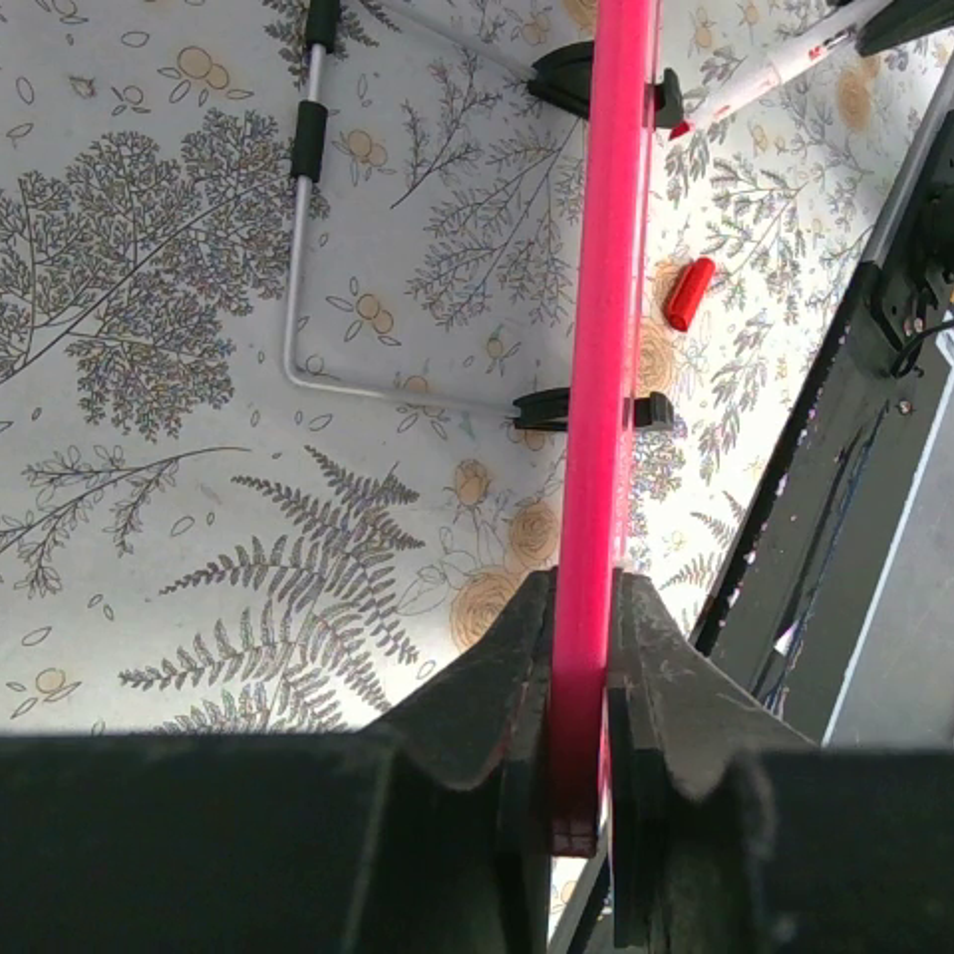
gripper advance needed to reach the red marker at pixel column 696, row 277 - 0.28 metres
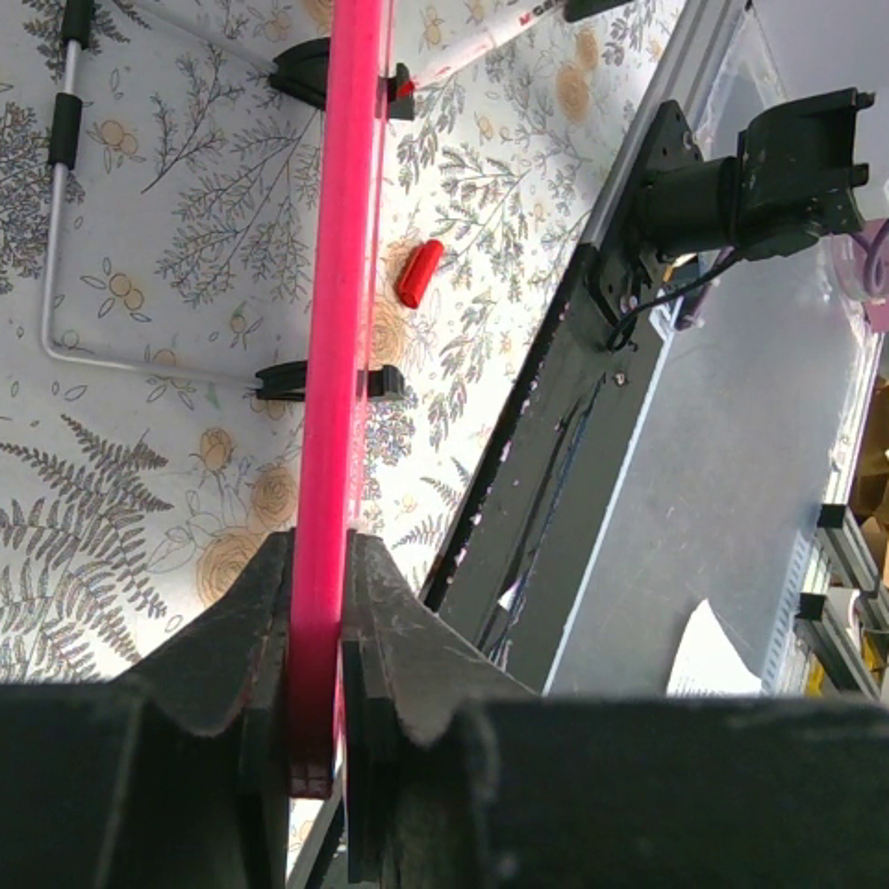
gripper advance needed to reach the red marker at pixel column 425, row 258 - 0.28 metres
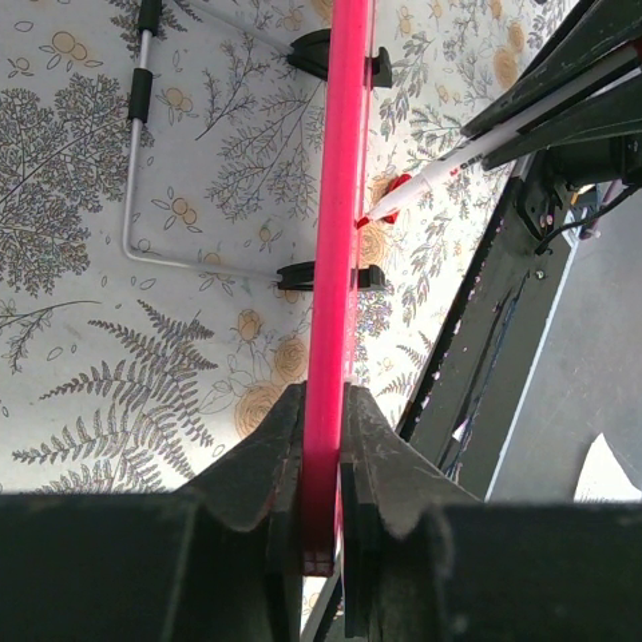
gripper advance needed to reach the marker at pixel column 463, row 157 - 0.12 metres
